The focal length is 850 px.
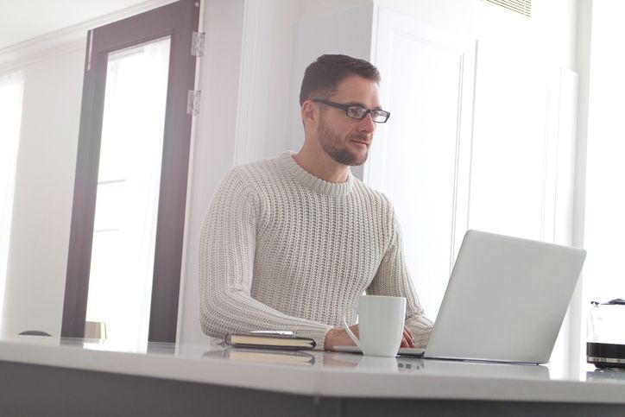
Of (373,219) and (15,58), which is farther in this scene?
(15,58)

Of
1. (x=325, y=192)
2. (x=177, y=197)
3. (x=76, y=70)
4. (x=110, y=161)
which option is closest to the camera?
(x=325, y=192)

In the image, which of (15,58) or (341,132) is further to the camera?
(15,58)

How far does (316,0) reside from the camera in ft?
11.8

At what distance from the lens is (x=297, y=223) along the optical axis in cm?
229

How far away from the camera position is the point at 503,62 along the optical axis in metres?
3.86

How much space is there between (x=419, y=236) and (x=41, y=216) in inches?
135

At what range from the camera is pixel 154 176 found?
460 centimetres

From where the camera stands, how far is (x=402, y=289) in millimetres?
2336

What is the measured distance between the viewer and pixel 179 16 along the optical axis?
12.5ft

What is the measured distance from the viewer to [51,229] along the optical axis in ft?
19.2

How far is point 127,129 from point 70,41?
1.58 m

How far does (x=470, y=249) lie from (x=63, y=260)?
4.69 metres

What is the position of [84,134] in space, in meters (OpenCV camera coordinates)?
(-1.12, -0.36, 4.17)

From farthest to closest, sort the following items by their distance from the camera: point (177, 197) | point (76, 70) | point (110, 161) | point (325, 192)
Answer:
1. point (76, 70)
2. point (110, 161)
3. point (177, 197)
4. point (325, 192)

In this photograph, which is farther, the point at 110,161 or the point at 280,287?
the point at 110,161

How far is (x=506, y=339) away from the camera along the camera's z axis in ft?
5.21

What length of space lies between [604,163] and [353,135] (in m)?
2.27

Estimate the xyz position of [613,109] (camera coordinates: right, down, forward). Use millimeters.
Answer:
(1490, -492, 4215)

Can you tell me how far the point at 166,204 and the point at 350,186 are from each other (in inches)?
59.4

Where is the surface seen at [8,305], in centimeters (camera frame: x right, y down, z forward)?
(-216, 69, 605)

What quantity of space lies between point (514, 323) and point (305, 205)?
87cm

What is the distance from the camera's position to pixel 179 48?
377 centimetres
